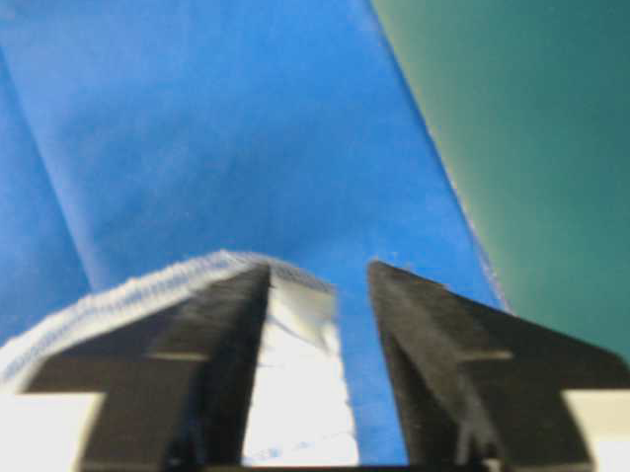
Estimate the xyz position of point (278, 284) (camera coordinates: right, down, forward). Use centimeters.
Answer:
(-1.6, 2.1, 28.1)

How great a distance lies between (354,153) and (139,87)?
0.339 ft

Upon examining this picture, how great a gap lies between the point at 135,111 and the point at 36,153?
0.152 feet

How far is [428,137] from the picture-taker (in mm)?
316

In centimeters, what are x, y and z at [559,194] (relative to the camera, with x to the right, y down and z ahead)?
(12.2, -2.1, 32.2)

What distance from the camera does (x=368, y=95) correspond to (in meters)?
0.315

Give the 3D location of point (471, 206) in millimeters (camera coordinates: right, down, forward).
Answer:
(76, -14, 312)

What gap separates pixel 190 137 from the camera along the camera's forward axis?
0.291 meters

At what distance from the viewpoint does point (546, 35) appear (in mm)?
339

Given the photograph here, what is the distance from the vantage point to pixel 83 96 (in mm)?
286

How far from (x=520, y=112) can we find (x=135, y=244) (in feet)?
0.661

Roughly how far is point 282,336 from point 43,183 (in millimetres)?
121

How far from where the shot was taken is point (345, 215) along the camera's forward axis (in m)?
0.296

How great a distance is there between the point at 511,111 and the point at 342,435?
182 mm

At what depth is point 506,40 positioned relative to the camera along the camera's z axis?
1.103ft

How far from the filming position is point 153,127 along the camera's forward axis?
289mm

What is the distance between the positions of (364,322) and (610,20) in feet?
0.690

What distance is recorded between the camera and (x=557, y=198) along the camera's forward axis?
12.64 inches
